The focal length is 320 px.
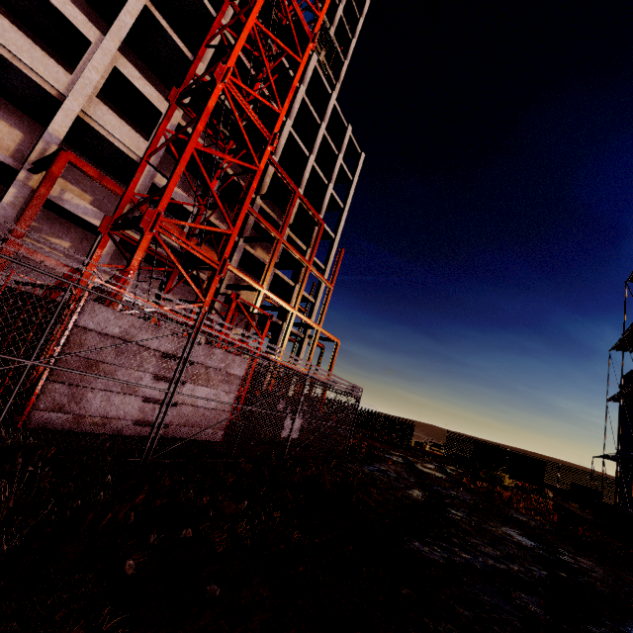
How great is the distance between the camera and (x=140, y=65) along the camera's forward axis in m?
21.2

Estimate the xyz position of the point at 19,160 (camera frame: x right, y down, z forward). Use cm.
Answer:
(-1577, -827, 1680)

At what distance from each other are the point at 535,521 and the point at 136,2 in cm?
3006

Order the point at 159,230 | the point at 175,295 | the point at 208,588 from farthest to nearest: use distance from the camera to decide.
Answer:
the point at 175,295, the point at 159,230, the point at 208,588

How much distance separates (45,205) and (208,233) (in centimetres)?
1327

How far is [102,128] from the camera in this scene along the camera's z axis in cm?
1645

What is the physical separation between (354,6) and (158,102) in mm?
39472

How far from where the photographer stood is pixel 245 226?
24.7 metres

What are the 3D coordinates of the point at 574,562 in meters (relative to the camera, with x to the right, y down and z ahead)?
(5.93, 5.66, 7.29)

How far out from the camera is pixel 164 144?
31.6 ft

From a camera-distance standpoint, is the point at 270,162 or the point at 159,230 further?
the point at 270,162

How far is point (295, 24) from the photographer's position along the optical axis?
12.1 meters

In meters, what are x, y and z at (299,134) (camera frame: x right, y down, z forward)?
(-1.84, -19.37, 33.59)

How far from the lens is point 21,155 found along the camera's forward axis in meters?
16.8

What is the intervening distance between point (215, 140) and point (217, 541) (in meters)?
12.7

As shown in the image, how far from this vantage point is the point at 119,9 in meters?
18.3

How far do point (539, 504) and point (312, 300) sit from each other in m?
24.3

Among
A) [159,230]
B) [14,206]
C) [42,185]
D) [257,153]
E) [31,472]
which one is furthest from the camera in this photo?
[257,153]

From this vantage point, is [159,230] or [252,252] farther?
[252,252]

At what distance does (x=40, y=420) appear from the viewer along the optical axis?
5379 millimetres

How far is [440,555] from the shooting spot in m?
5.23

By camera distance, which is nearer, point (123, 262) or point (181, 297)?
point (123, 262)

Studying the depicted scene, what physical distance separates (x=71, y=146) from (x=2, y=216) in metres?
7.57
